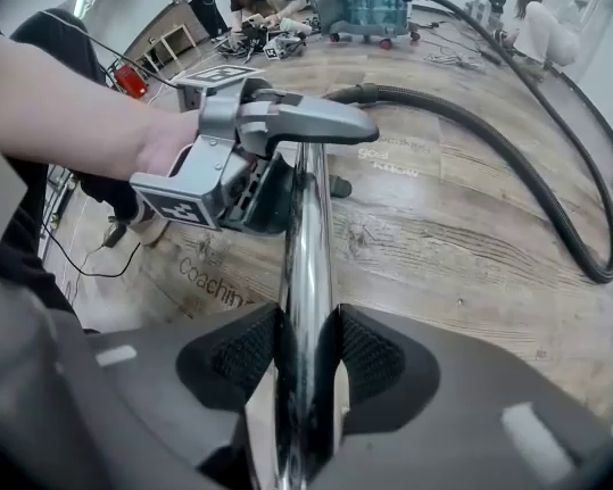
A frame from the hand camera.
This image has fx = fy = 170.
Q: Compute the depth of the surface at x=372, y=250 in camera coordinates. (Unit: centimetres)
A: 24.1
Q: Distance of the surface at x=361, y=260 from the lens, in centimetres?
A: 24.1
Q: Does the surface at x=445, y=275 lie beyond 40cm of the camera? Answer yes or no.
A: No
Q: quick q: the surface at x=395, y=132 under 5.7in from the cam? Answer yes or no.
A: No
